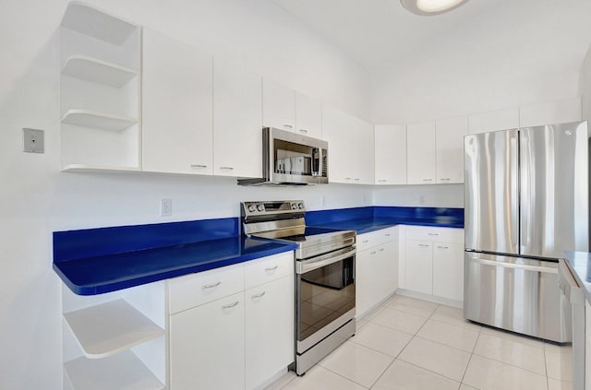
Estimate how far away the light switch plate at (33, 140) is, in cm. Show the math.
Endpoints: (33, 128), (33, 153)
Real size ≈ 12.4 cm
Size in the image = 153 - 128 = 25 px
Focal length ≈ 290 px
Depth = focal length × real size / size in the image = 290 × 12.4 / 25 = 143.8 cm
